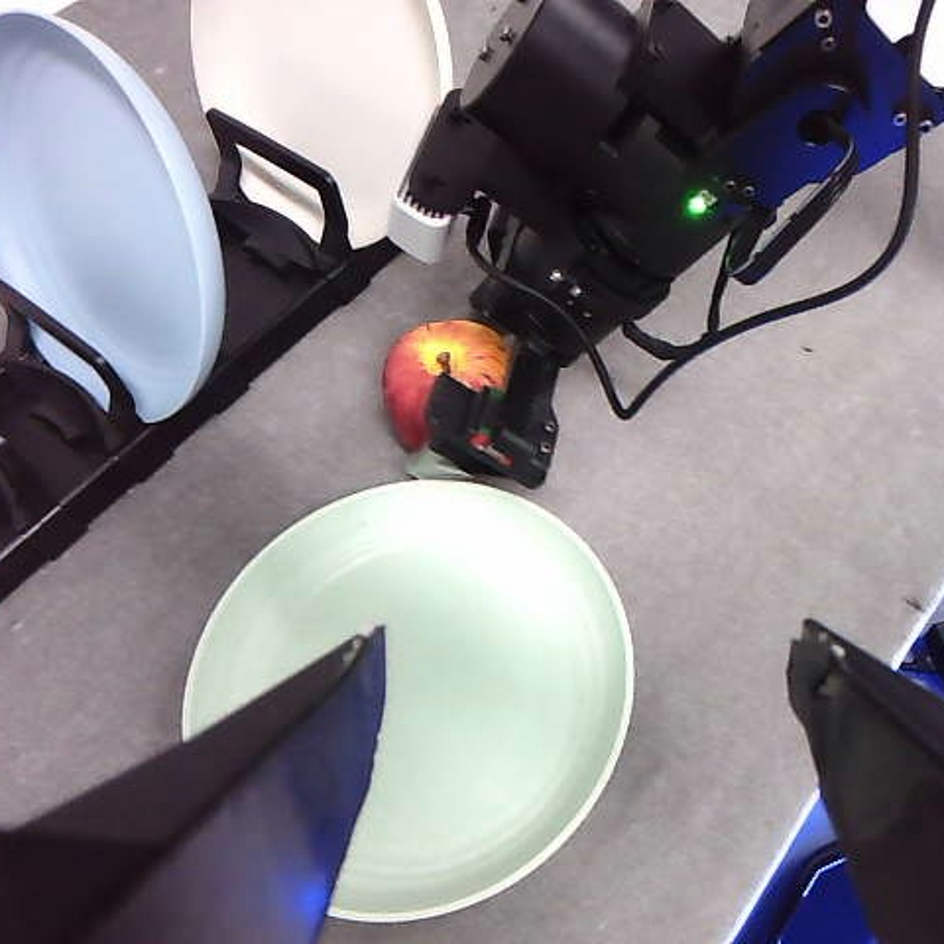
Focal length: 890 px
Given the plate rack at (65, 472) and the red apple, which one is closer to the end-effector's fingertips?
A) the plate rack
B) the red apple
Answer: B
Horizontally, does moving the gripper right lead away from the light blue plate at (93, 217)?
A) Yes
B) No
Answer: A
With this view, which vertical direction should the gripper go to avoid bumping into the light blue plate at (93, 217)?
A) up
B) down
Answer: B
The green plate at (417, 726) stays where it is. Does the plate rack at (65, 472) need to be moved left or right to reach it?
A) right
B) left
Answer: A
